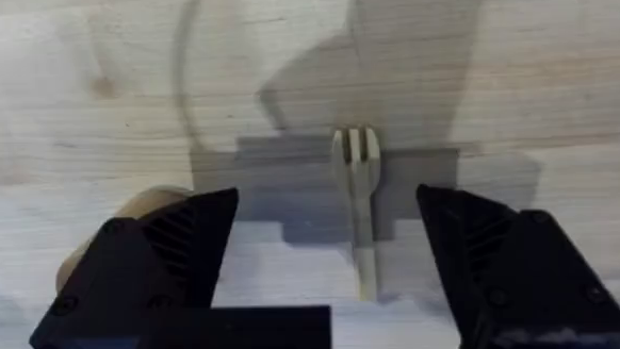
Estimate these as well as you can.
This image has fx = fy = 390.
Question: The point at x=498, y=62 or the pale wooden fork at x=358, y=217: which one is farther away from the camera? Answer in a sentence.
Answer: From the camera's viewpoint, the farther of the point at x=498, y=62 and the pale wooden fork at x=358, y=217 is the pale wooden fork at x=358, y=217.

Question: The point at x=108, y=16 or the point at x=333, y=270: which one is farther away from the camera? Answer in a sentence.
Answer: From the camera's viewpoint, the farther of the point at x=108, y=16 and the point at x=333, y=270 is the point at x=333, y=270.

Question: Does the point at x=105, y=114 lie beyond 300 mm of the camera? Return a boolean.
Answer: false

Question: Let me check the distance from the point at x=529, y=135 to the pale wooden fork at x=358, y=217. I need it in millimeters. Reply in plain English.
Answer: Straight-line distance, the point at x=529, y=135 to the pale wooden fork at x=358, y=217: 99 mm.

Question: what is distance of the point at x=5, y=0 to the camera
I need it in millimeters. Answer in a sentence.
Answer: In camera coordinates, the point at x=5, y=0 has a depth of 189 mm.

Question: What distance separates the point at x=529, y=135 from the camera in millimeters? Answer in a sentence.
Answer: The point at x=529, y=135 has a depth from the camera of 193 mm.

Question: The point at x=382, y=119 — depth in millimeters? Answer in a sentence.
Answer: The camera is separated from the point at x=382, y=119 by 197 mm.

